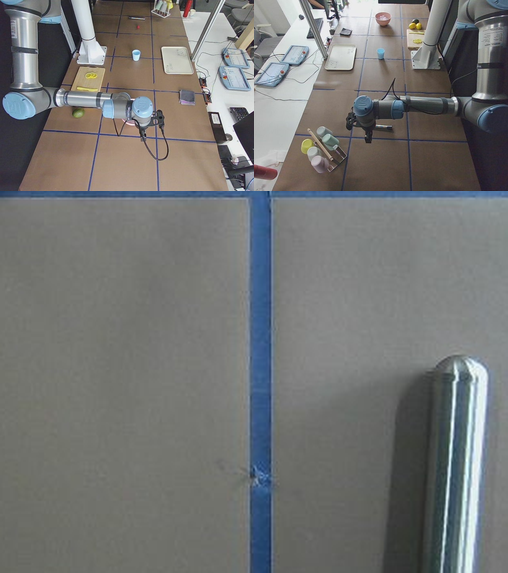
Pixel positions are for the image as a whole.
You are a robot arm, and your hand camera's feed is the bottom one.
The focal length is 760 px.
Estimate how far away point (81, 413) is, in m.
0.345
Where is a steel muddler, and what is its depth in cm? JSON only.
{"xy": [445, 567], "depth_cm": 33.7}
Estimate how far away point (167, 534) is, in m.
0.348
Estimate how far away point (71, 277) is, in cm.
34.2
